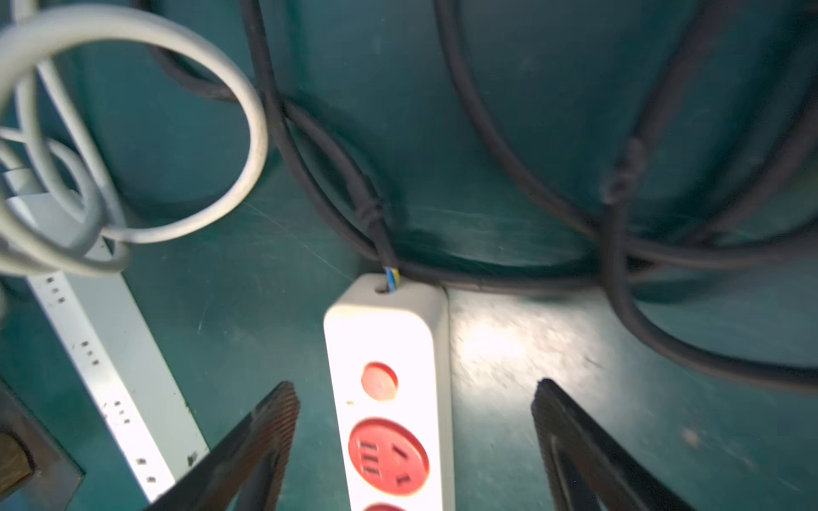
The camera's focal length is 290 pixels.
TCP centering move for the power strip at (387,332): Left by 0.9 cm / up by 1.3 cm
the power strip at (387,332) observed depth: 10.6 cm
